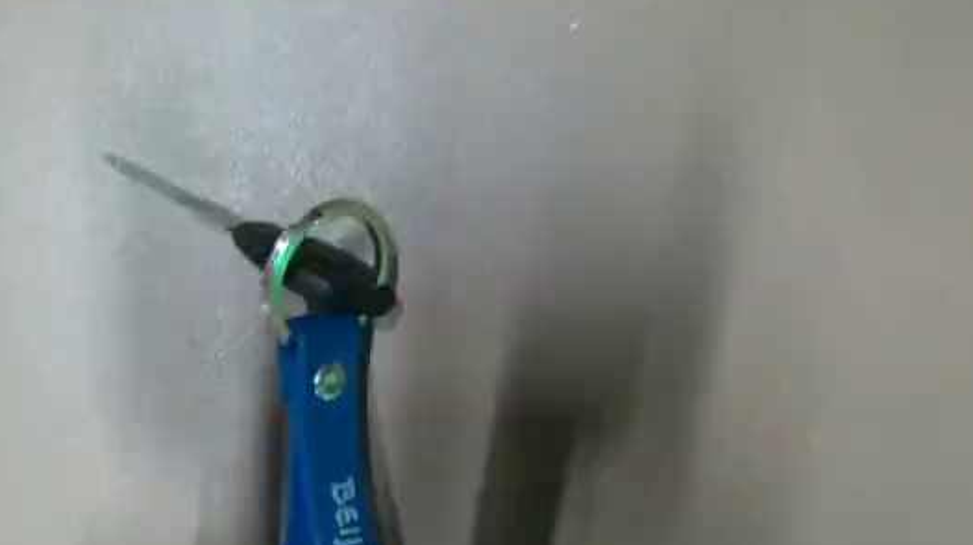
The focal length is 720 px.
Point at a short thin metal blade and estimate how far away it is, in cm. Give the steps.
Position in the image: (215, 215)
Edges: (105, 159), (236, 225)
Size in pixels = √((236 − 105)² + (225 − 159)²) = 147 px
Real size ≈ 3.0 cm
Depth = focal length × real size / size in pixels = 720 × 3.0 / 147 = 14.7 cm
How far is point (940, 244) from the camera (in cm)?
16.2
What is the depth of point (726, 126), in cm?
15.5
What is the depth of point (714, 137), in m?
0.156
